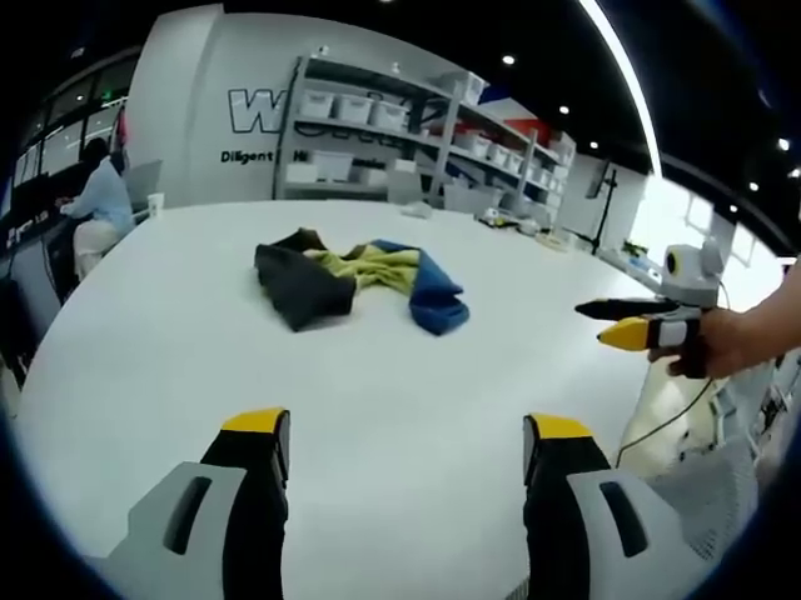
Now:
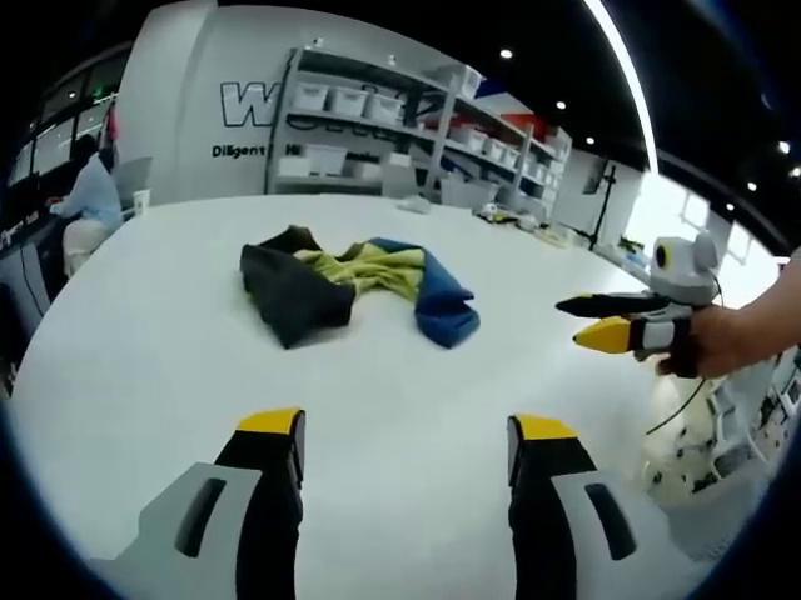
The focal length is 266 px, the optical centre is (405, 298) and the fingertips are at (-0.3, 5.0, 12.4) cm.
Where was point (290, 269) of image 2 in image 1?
[300, 266]
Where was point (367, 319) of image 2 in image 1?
[366, 310]
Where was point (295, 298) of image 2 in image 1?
[303, 290]
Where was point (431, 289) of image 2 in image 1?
[424, 283]
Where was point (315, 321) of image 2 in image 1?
[320, 309]
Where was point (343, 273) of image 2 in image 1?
[346, 270]
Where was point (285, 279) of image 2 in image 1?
[295, 274]
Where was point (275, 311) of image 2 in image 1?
[286, 301]
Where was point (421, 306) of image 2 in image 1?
[414, 299]
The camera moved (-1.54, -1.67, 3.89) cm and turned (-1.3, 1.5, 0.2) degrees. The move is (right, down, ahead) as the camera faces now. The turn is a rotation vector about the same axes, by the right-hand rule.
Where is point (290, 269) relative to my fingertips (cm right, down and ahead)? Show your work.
Same point in image 1: (300, 266)
Lens distortion: small
With the camera's turn undone = (300, 266) rotated by (1.3, -1.5, -0.2) degrees = (291, 260)
Shift in y = 260 - 269 = -9 px, too small to triangulate
Estimated depth ≈ 28.6 cm
Right of the camera ≈ -13.3 cm
Down from the camera ≈ -3.4 cm
Offset = (right, down, depth) - fingertips = (-13.3, -3.4, 28.6) - (-0.3, 5.0, 12.4) = (-13.0, -8.4, 16.2) cm
Between the fingers? no
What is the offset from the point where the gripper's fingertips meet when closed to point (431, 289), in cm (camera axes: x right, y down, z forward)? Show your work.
Same point in image 1: (424, 283)
Lens distortion: small
With the camera's turn undone = (424, 283) rotated by (1.3, -1.5, -0.2) degrees = (417, 277)
Shift in x = 417 - 431 = -14 px
Pixels from centre = 417 - 405 = 12 px
Depth = (focal length * move right - pixels from centre * move ahead) / shift = (266 * (-1.54) - 12 * 3.89) / (-14) = (-409.64 - 46.68) / (-14) = -456.32 / (-14) = 32.6 cm
Right of the camera = (x - centre x) * depth / focal length = (431 - 405) * 32.6 / 266 = 3.2 cm
Down from the camera = (y - centre y) * depth / focal length = (289 - 298) * 32.6 / 266 = -1.1 cm
Offset = (right, down, depth) - fingertips = (3.2, -1.1, 32.6) - (-0.3, 5.0, 12.4) = (3.5, -6.1, 20.2) cm
Between the fingers? no
